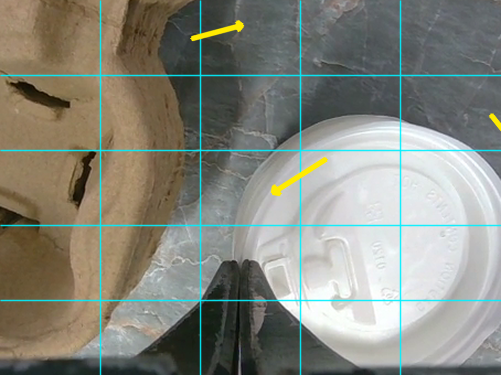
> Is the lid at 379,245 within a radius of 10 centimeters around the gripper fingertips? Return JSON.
{"value": true}
